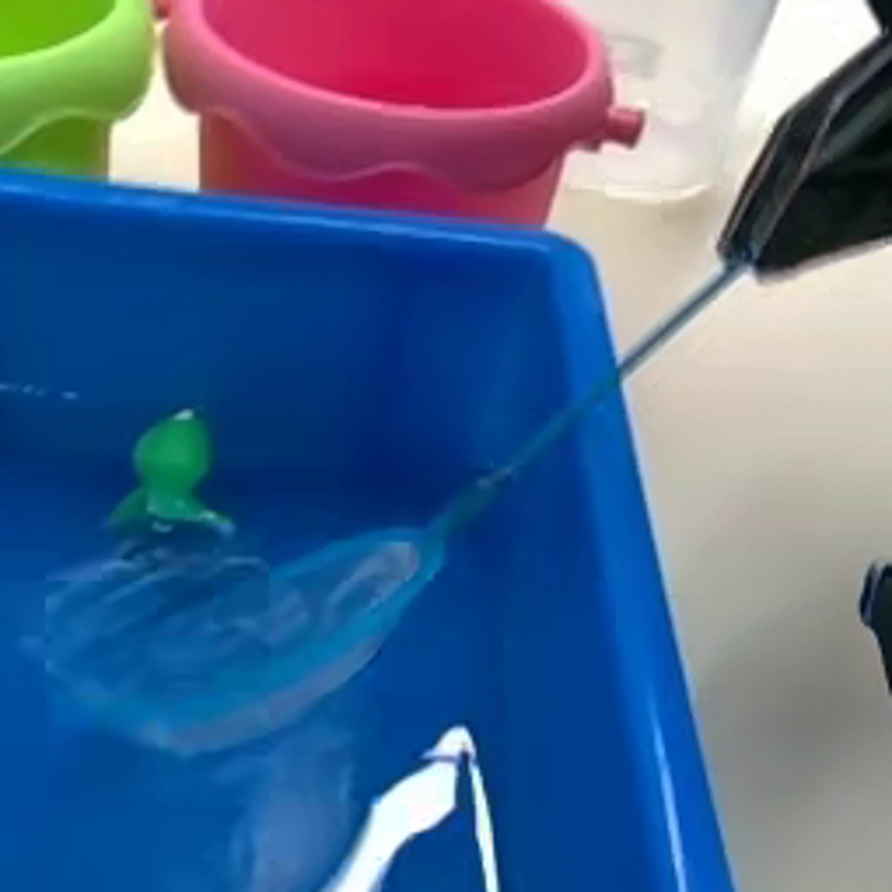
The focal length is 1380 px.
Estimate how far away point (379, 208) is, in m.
0.326
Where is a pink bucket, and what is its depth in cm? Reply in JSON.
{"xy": [376, 124], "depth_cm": 31.7}
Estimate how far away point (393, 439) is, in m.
0.315
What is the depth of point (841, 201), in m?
0.234
